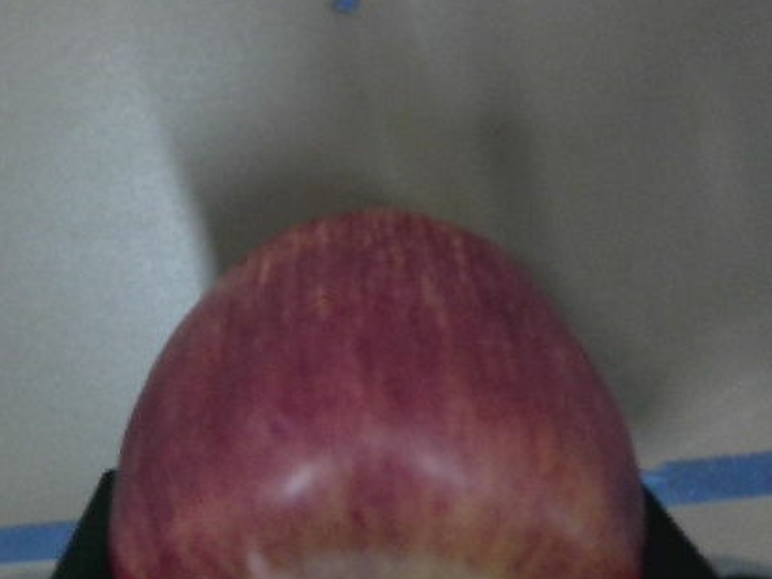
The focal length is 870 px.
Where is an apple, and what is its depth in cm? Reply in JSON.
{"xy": [377, 445], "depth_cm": 10.7}
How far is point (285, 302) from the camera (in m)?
0.123
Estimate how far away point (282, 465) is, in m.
0.107
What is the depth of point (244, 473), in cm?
10.8
